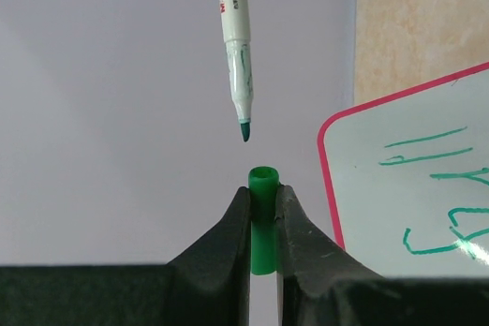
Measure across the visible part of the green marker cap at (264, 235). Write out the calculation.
Actual size: about 4.0 cm
Edges: (264, 167), (264, 274)
Size in pixels = 274 - 167 = 107 px
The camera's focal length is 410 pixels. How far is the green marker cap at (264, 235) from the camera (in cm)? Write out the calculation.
Distance = focal length * actual size / size in pixels = 410 * 4.0 / 107 = 15.3 cm
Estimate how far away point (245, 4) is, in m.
0.142
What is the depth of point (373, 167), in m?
0.315
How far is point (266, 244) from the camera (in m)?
0.143
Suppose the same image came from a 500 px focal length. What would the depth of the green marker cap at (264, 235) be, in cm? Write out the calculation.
Distance = focal length * actual size / size in pixels = 500 * 4.0 / 107 = 18.7 cm
